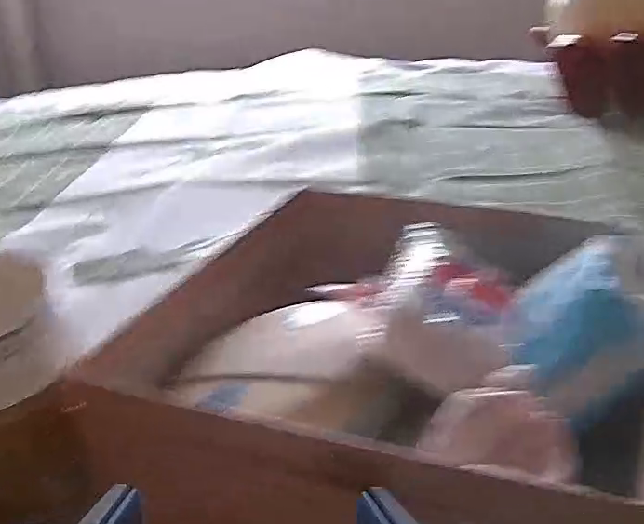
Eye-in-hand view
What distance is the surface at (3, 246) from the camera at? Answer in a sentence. It's roughly 53.1 centimetres from the lens.
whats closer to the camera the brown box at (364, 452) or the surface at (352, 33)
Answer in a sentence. The brown box at (364, 452) sits closer.
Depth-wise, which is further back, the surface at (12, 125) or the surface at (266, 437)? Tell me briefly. The surface at (12, 125), by depth.
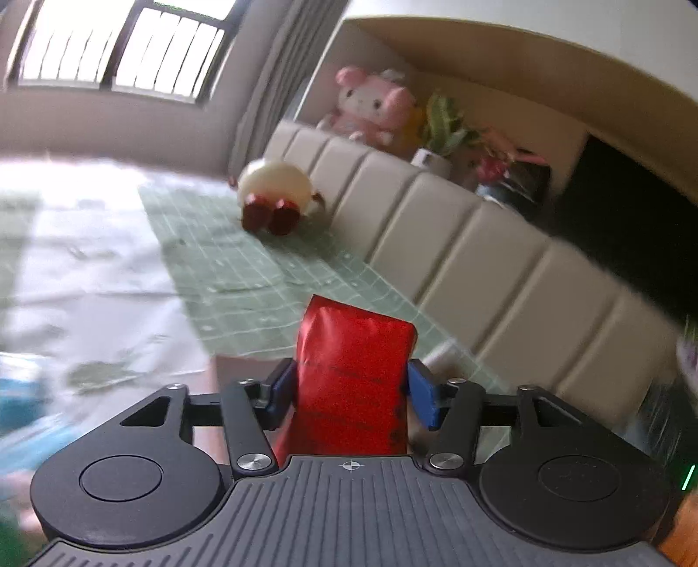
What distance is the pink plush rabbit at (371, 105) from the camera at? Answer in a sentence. It's roughly 118.2 centimetres from the lens.
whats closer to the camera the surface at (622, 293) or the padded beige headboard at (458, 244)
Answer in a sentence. The surface at (622, 293) sits closer.
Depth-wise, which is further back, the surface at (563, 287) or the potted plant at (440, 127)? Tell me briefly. The potted plant at (440, 127), by depth.
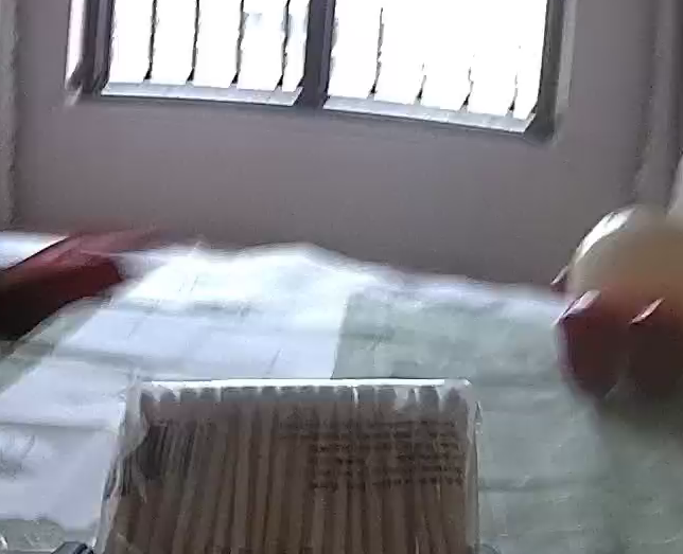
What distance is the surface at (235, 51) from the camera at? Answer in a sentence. It's roughly 221.8 centimetres from the lens.
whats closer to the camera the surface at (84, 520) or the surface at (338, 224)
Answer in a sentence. The surface at (84, 520) sits closer.
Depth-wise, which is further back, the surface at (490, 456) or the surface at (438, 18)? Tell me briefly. The surface at (438, 18), by depth.
